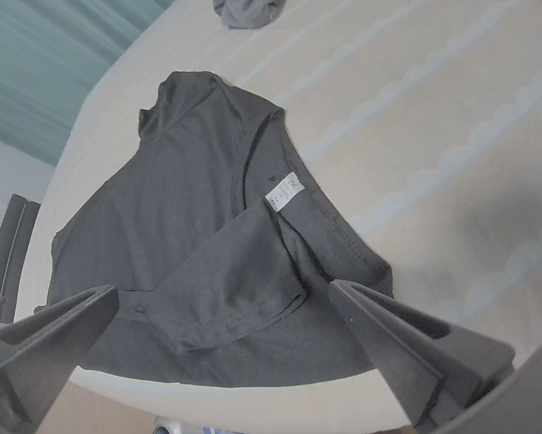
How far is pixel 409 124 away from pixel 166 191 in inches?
10.34

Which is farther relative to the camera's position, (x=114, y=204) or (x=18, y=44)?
(x=18, y=44)

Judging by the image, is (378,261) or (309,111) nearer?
(378,261)

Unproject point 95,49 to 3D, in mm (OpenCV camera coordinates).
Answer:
(-1169, -1126, 1022)

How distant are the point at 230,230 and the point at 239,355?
100 millimetres

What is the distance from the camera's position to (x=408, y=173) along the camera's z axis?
0.155 metres

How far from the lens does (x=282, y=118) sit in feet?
0.714

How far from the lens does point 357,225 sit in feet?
0.539

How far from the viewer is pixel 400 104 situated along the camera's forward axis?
16.8cm

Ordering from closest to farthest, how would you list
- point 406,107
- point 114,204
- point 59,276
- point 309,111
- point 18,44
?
point 406,107, point 309,111, point 114,204, point 59,276, point 18,44

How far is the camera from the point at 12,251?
1246mm

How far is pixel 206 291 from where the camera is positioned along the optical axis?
0.189m

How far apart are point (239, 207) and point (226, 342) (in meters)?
0.113

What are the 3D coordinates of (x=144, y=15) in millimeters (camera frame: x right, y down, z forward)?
(-747, -1250, 961)

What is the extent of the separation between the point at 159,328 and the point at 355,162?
0.233m

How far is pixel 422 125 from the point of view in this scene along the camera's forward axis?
15.6 centimetres

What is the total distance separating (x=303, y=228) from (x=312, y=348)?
0.083 metres

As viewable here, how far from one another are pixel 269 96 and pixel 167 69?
35.6 cm

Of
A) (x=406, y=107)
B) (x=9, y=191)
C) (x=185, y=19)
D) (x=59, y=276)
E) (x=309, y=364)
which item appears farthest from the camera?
(x=9, y=191)

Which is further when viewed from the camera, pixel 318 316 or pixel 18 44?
pixel 18 44

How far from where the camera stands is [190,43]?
0.411 m

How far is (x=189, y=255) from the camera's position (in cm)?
22.1

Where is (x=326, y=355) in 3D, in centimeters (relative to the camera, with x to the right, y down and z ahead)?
(3.7, 8.7, 14.2)
